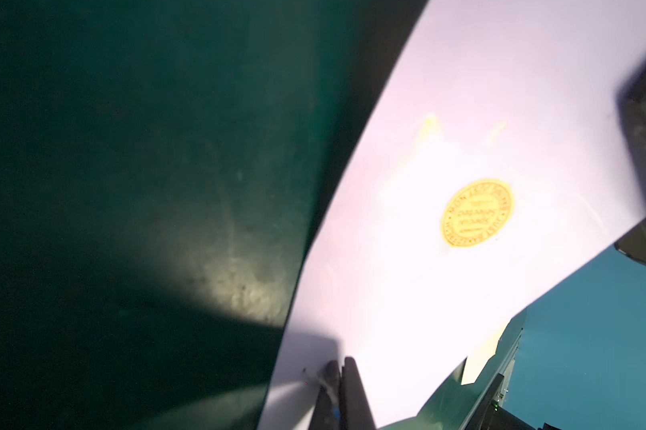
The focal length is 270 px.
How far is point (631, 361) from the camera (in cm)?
51.0
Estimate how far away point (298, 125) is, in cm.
6.3
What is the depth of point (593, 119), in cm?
10.0
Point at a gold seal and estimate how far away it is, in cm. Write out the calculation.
Pixel: (478, 211)
Edge pixels: (443, 234), (510, 191)
Apparent size = sqrt((510 - 443)^2 + (234 - 191)^2) = 80 px
Real size ≈ 3.1 cm
Depth = focal length * real size / apparent size = 270 * 3.1 / 80 = 10.5 cm
